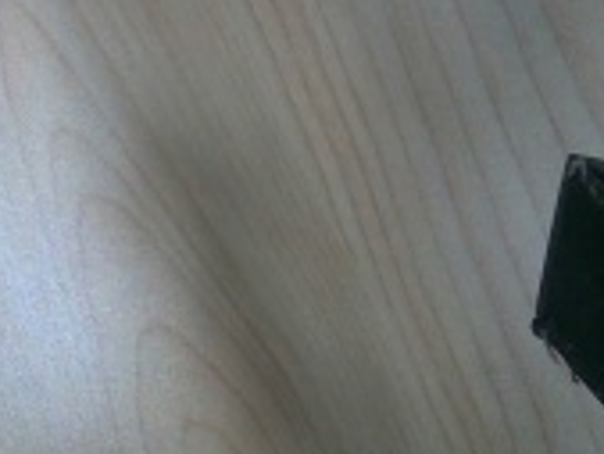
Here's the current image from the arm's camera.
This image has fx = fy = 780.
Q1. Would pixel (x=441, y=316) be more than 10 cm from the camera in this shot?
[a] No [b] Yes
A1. [b] Yes

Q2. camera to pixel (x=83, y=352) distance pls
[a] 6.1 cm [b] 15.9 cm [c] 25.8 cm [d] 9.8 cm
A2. [b] 15.9 cm

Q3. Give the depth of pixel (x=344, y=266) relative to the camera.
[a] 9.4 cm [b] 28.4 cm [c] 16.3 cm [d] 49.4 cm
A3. [c] 16.3 cm

